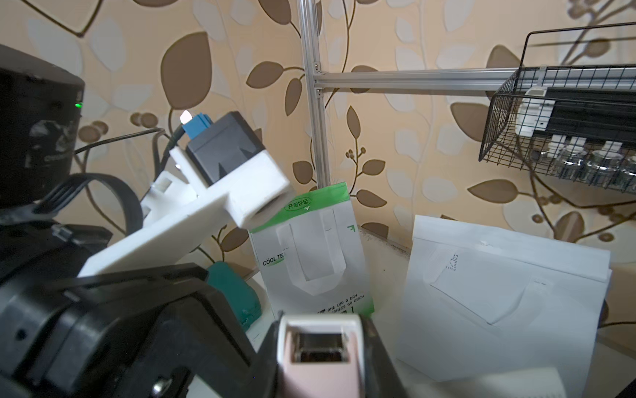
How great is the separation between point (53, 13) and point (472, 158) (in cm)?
74.3

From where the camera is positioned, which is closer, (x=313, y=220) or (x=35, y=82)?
(x=35, y=82)

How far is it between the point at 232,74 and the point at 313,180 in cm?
40.0

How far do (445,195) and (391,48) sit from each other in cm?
33.2

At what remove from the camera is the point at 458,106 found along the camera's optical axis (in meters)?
0.49

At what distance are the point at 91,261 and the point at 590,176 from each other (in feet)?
1.48

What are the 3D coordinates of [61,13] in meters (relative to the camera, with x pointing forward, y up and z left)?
(0.361, 0.258, 0.384)

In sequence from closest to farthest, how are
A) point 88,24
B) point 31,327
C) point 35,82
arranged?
point 31,327 → point 35,82 → point 88,24

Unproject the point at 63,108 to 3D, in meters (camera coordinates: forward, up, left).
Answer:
(0.126, 0.044, 0.133)

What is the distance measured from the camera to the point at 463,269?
1.294 ft

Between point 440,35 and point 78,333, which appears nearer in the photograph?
point 78,333

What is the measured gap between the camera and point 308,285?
1.503 feet

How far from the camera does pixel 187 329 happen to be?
0.354ft

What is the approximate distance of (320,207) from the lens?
466mm

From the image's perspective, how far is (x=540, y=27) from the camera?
37.1 centimetres

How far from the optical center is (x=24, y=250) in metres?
0.12

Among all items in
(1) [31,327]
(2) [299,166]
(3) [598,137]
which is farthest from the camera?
(2) [299,166]

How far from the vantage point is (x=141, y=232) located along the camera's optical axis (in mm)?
117

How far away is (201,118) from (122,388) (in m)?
0.12

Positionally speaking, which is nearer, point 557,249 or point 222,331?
point 222,331

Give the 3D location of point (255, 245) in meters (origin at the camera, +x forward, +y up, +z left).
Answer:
(0.430, -0.075, 0.109)

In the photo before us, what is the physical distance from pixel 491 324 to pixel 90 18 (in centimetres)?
75.7

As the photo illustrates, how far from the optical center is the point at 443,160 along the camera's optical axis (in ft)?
1.80
